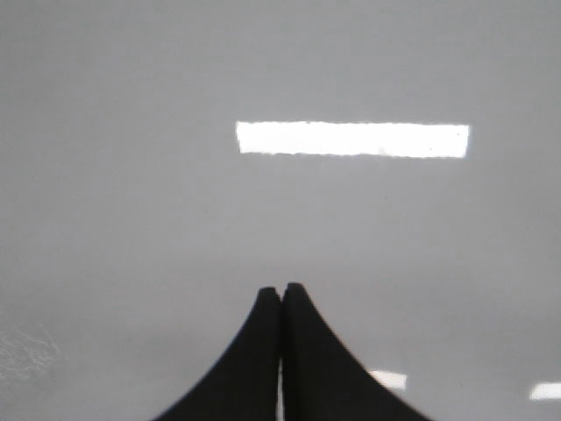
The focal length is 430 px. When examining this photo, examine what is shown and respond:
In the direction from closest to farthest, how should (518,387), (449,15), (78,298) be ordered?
(518,387)
(78,298)
(449,15)

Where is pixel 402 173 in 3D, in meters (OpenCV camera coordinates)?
(0.099, -0.023, 0.357)

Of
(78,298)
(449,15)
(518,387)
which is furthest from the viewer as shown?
(449,15)

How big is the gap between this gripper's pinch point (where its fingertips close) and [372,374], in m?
0.239

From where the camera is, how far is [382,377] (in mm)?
323

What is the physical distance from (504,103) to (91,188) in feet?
1.170

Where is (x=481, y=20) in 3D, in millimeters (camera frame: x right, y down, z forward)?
(172, -157, 377)

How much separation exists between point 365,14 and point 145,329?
326 millimetres

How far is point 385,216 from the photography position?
0.351m

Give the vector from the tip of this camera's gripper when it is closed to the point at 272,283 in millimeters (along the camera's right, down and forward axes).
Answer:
(-10, 34, 227)

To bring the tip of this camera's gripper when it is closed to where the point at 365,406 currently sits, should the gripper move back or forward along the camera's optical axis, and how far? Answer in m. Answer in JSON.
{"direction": "back", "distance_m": 0.053}

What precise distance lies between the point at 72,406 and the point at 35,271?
0.111 metres

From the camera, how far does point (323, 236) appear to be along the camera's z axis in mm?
351

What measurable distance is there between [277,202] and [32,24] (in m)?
0.290

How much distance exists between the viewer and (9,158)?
1.250 feet

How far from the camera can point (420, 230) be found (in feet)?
1.138

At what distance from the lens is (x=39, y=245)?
14.27 inches

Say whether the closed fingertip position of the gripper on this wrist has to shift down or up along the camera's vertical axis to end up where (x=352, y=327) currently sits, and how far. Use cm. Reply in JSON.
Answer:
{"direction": "down", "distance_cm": 6.6}

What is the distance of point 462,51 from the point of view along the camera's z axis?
1.224 feet

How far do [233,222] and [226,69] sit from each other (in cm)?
13.8

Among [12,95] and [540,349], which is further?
[12,95]

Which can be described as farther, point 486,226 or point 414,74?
point 414,74

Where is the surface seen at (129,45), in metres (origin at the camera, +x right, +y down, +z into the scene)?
(-0.142, -0.143, 0.396)

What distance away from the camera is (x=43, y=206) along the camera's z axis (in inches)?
14.54

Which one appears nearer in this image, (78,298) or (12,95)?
(78,298)

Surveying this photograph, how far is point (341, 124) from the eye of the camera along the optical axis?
1.209ft

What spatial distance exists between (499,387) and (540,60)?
26.7 cm
